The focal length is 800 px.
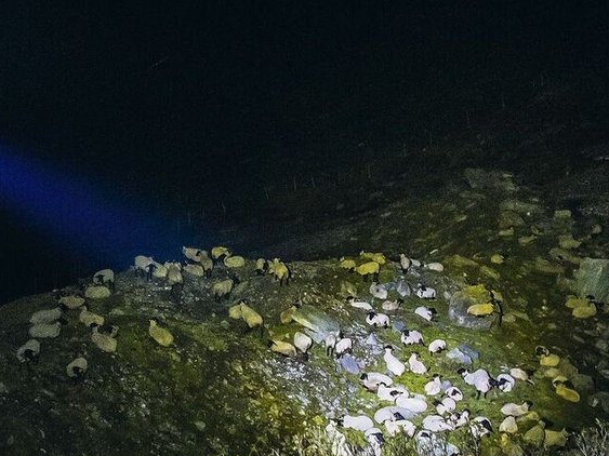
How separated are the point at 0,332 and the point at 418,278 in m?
5.50

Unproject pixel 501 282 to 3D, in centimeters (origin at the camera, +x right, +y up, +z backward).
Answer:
(259, -76, -1141)

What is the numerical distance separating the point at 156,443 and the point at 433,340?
12.3ft

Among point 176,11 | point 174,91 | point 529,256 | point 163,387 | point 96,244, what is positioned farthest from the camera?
point 176,11

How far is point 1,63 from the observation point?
40085 mm

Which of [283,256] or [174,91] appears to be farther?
[174,91]

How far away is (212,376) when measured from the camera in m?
8.85

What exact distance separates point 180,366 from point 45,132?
2209 cm

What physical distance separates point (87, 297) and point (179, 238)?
8.06 meters

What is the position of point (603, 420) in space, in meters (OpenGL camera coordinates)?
(3.10, -2.06, -9.05)

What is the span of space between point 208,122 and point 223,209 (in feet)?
29.8

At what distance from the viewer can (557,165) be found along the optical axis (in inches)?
687

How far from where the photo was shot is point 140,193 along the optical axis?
69.6 feet

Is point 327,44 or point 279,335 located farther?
point 327,44

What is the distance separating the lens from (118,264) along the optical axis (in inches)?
644

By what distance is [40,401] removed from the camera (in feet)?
25.3

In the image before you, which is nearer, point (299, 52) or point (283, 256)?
point (283, 256)

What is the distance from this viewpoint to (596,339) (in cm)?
1070

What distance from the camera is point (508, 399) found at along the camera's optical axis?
30.3 ft

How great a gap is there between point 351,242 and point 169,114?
16.5 meters

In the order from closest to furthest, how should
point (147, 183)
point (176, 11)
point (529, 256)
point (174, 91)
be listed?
point (529, 256), point (147, 183), point (174, 91), point (176, 11)

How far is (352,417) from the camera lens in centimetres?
873

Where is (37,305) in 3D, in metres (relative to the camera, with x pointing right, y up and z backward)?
(-3.35, -0.97, -9.65)
